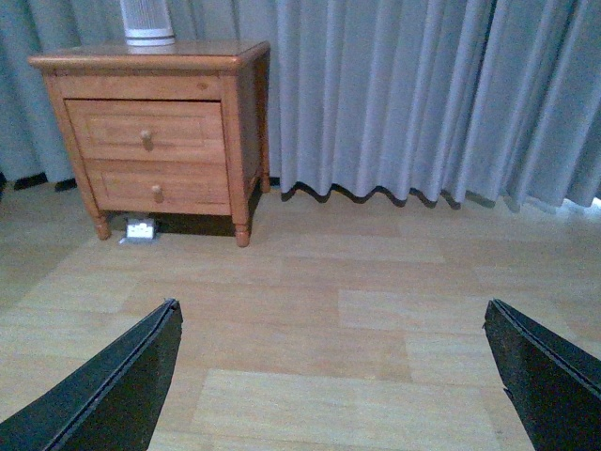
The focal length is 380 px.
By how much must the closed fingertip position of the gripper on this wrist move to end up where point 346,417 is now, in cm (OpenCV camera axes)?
(7.0, 29.9, 53.7)

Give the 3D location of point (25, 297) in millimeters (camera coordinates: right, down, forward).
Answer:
(-662, 162, 891)

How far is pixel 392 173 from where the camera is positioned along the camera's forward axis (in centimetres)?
107.5

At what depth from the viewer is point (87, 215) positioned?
1205 millimetres

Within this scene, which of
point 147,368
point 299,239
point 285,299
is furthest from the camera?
point 299,239

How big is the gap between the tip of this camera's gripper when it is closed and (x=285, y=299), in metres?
0.81

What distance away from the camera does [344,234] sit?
1124mm

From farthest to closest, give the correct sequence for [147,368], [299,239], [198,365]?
1. [299,239]
2. [198,365]
3. [147,368]

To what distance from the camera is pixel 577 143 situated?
938 millimetres

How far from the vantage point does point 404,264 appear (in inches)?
39.91

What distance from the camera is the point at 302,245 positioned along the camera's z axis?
1.08 metres

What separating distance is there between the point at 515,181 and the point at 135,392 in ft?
3.67

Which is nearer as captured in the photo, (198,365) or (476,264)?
(198,365)

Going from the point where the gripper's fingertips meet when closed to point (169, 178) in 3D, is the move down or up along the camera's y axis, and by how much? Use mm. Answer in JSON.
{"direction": "up", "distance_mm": 149}

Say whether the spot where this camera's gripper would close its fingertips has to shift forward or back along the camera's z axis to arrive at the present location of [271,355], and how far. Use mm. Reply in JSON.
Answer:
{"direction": "forward", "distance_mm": 650}

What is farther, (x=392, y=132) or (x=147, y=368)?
(x=392, y=132)

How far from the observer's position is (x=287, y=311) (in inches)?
33.79

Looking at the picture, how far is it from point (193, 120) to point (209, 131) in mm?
42

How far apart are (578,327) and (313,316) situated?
1.943 ft

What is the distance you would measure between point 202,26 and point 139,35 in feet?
0.53

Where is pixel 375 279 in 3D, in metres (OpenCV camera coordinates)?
(0.191, 0.127, 0.960)

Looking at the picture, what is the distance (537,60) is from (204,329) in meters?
1.01

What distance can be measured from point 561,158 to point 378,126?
1.557ft

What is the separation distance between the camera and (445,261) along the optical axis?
1.02 meters

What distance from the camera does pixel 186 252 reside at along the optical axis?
104.7 cm

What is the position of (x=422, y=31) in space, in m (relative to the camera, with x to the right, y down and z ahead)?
(0.303, -0.496, 0.927)
